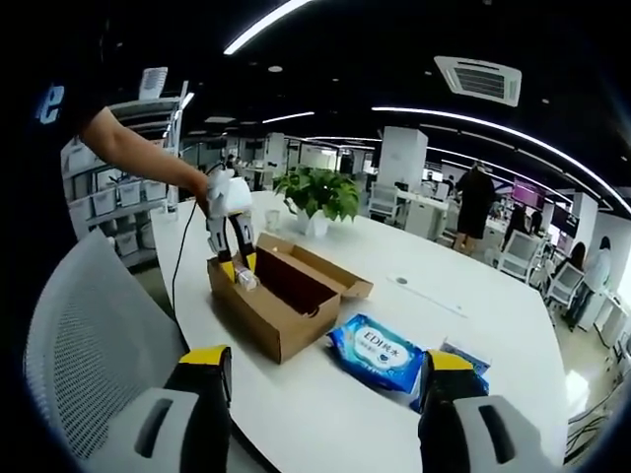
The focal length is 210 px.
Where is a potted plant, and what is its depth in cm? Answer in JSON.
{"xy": [322, 194], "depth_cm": 81.9}
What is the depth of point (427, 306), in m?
0.53
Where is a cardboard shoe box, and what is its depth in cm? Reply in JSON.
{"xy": [292, 307], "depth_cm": 47.4}
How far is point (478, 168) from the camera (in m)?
2.00
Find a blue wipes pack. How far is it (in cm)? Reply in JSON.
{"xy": [376, 355], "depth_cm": 33.1}
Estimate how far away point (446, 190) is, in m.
4.80
